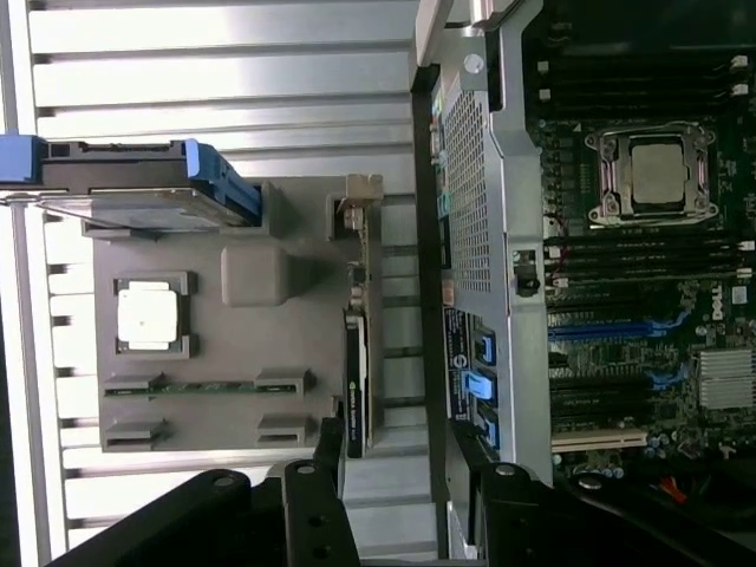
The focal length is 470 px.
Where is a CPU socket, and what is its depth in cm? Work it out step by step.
Pixel: (655, 165)
Endpoints: (601, 177), (708, 172)
Apparent size = sqrt((708 - 601)^2 + (177 - 172)^2) = 107 px
Actual size: about 8.4 cm
Depth = focal length * actual size / apparent size = 470 * 8.4 / 107 = 36.9 cm
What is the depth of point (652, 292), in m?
0.352
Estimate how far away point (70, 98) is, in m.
0.354
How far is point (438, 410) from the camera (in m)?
0.358
